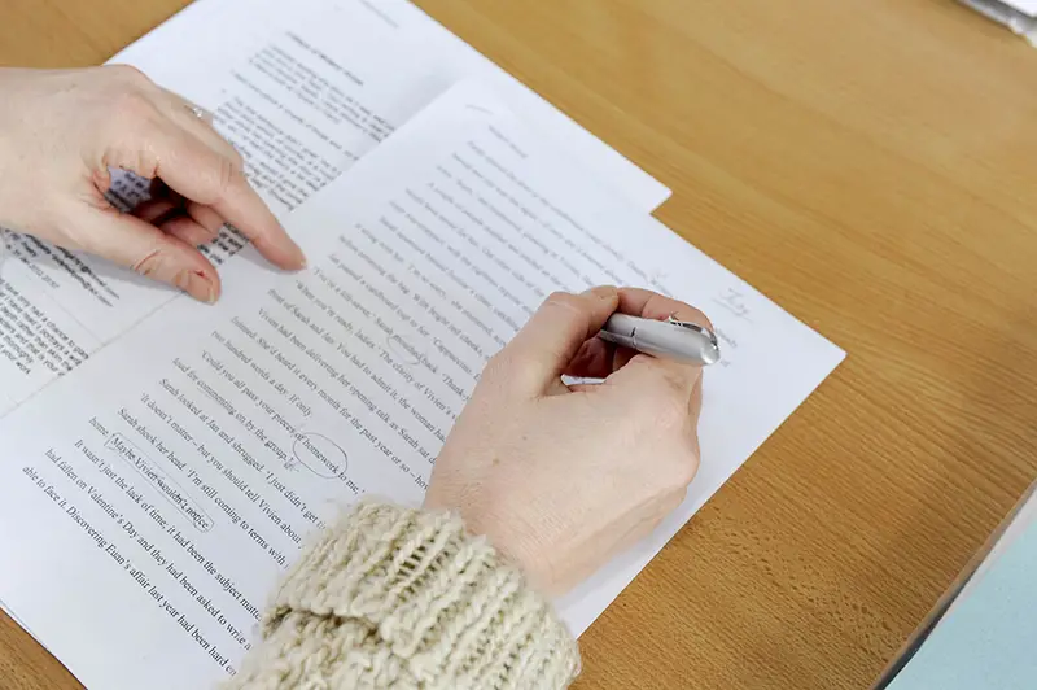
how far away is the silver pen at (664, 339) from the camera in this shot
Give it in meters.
0.586 meters
